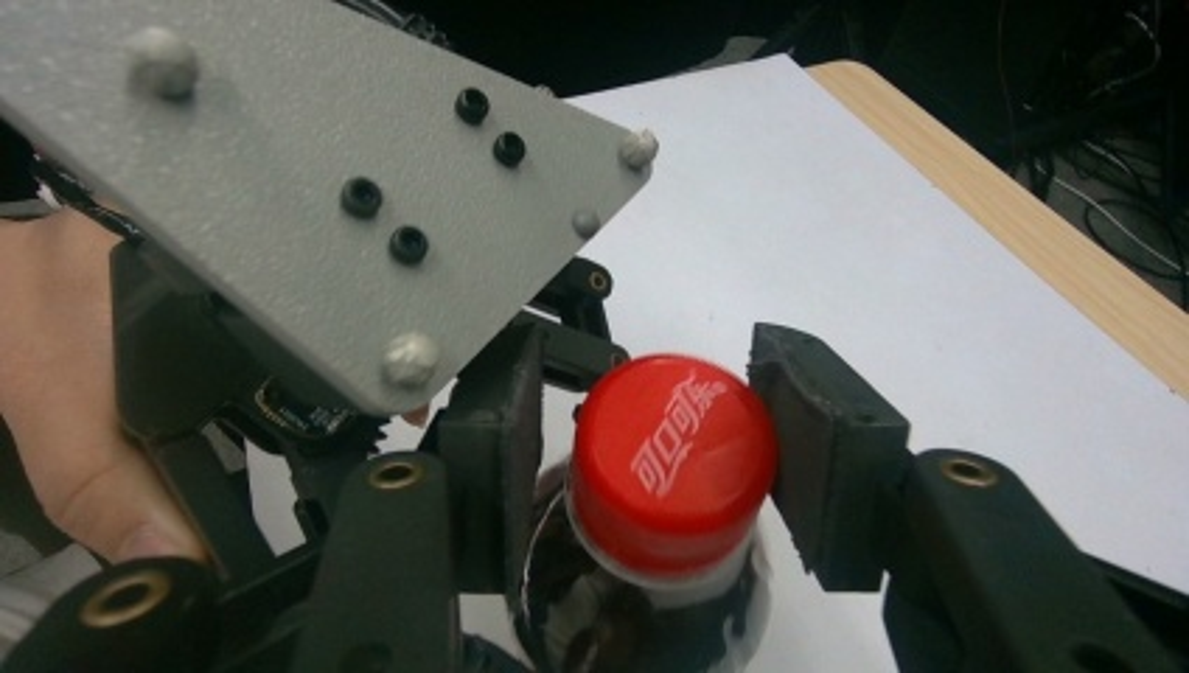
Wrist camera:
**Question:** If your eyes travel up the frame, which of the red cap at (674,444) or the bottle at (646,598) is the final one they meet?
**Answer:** The red cap.

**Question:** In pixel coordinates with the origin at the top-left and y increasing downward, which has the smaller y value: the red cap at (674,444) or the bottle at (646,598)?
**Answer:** The red cap.

